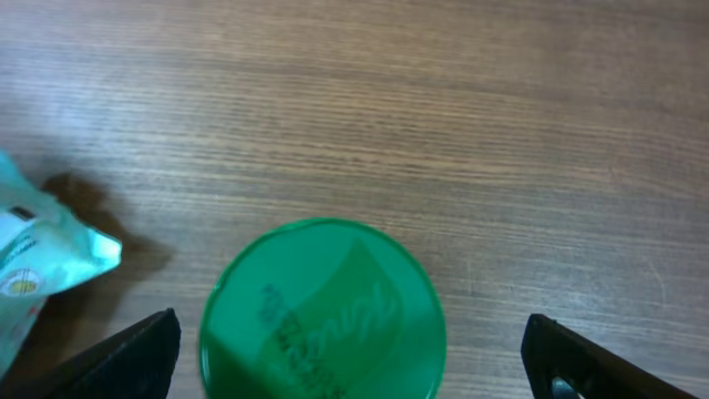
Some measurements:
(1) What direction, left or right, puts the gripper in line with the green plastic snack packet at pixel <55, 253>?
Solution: Confirmed: left.
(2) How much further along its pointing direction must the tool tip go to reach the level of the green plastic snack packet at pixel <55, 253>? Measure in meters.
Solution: Roughly 0.047 m.
